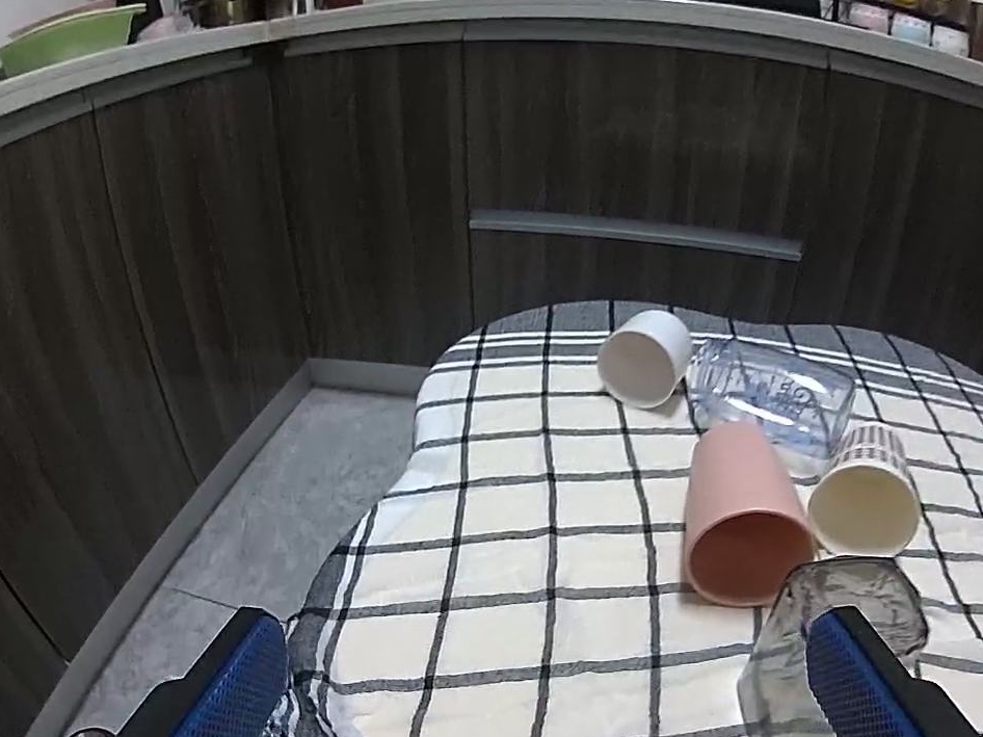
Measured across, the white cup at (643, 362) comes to 8.3 cm.
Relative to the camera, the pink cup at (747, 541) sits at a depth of 35.5 cm.
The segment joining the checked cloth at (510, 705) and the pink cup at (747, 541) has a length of 16.3 cm.
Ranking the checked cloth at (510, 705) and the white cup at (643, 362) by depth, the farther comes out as the white cup.
